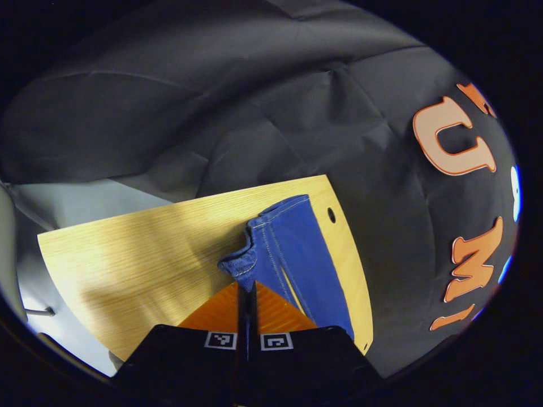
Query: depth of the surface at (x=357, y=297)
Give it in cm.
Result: 56.2 cm
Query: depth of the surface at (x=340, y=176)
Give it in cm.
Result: 67.2 cm
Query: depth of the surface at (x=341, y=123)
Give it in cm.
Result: 57.4 cm
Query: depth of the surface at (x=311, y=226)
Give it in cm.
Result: 42.4 cm
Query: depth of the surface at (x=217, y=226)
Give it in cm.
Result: 22.8 cm
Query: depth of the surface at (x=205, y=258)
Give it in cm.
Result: 19.6 cm
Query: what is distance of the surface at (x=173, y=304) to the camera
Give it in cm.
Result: 14.2 cm
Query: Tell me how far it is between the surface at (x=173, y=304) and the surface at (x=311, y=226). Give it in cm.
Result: 34.9 cm
